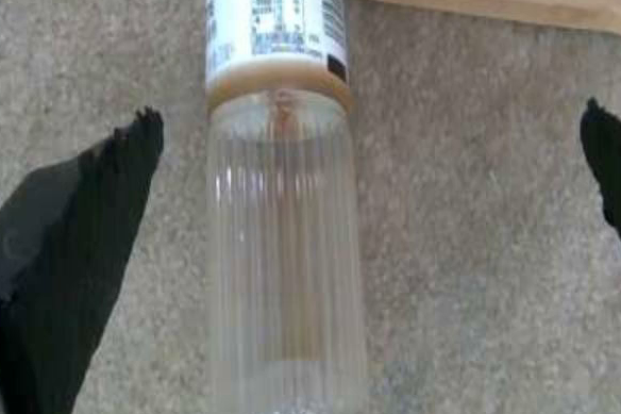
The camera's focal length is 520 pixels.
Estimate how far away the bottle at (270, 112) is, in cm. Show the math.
Physical size ~ 4.7 cm
Edges: (210, 113), (348, 111)
Apparent size = sqrt((348 - 210)**2 + (113 - 111)**2) = 138 px
Depth = focal length * physical size / apparent size = 520 * 4.7 / 138 = 17.7 cm
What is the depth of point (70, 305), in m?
0.085
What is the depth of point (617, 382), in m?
0.202
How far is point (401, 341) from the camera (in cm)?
20.2
